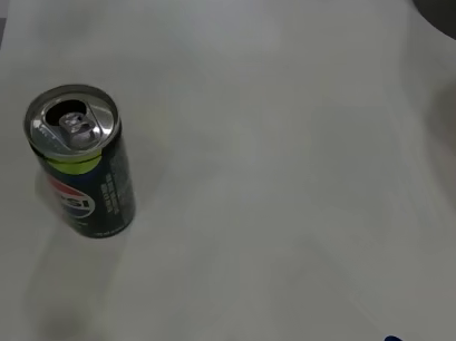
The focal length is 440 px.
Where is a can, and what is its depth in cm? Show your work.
Pixel: (79, 142)
Endpoints: (48, 178), (123, 142)
Span in the image = √((123 − 48)² + (178 − 142)²) = 83 px
Real span ≈ 4.8 cm
Distance from the camera = focal length × real span / span in the image = 440 × 4.8 / 83 = 25.4 cm
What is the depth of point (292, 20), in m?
0.442
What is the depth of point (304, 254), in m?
0.325
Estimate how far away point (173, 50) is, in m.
0.406
